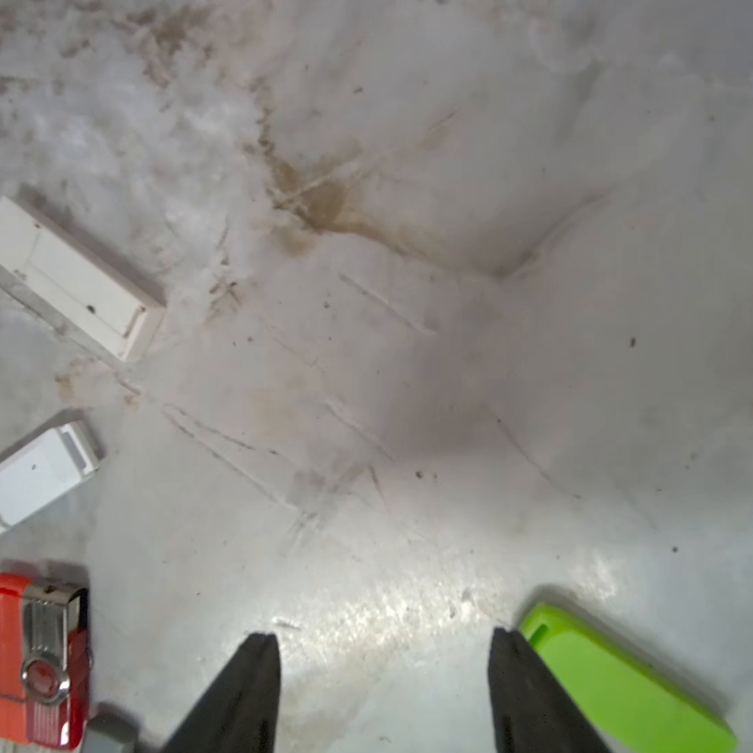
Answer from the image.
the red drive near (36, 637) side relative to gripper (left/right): left
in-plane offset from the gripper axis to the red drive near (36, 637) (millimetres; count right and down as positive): -116, 47
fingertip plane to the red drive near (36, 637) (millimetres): 39
